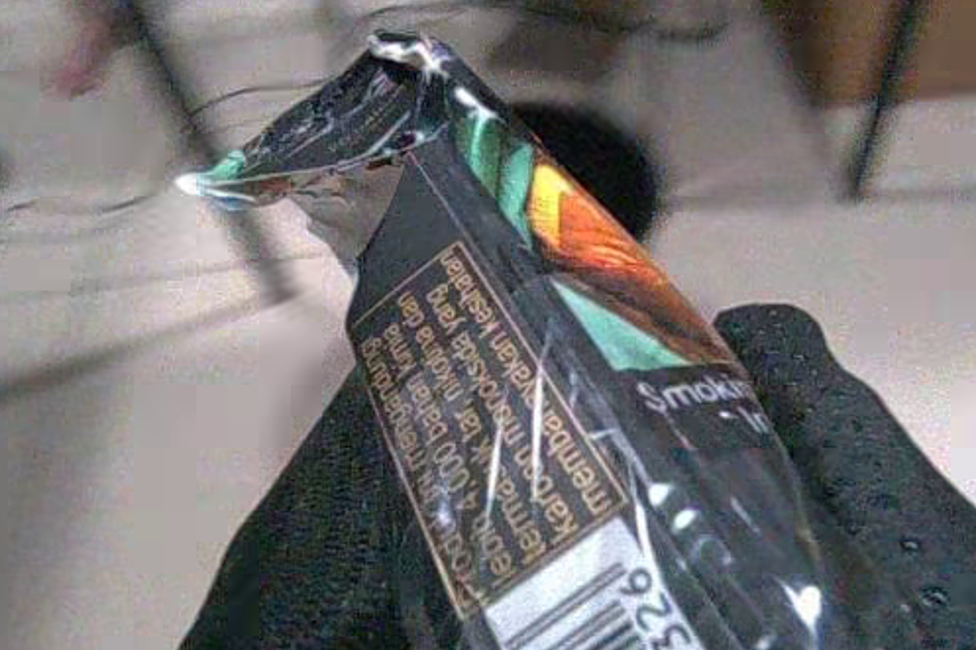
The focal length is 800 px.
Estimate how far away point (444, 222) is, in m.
0.070
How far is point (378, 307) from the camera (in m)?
0.071
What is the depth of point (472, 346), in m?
0.063
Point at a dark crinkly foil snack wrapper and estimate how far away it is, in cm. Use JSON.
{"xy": [639, 595], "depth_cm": 5.7}
